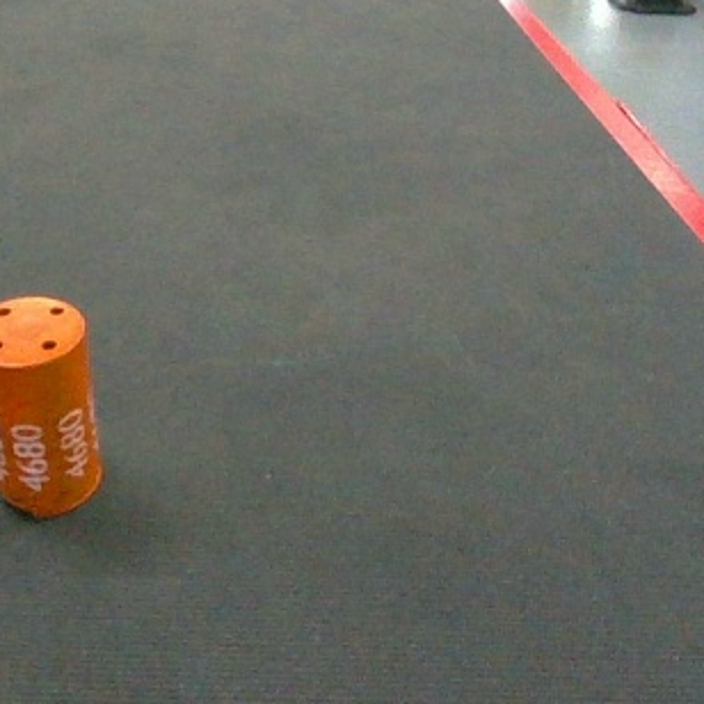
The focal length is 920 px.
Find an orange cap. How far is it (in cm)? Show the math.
Position in the image: (35, 405)
Edge pixels: (20, 299), (61, 514)
Size in the image = sqrt((61 - 20)**2 + (514 - 299)**2) = 219 px
Real size ~ 8.9 cm
Depth = focal length * real size / size in the image = 920 * 8.9 / 219 = 37.4 cm
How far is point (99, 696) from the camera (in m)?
0.302
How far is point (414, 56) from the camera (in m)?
0.913
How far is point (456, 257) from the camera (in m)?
0.561
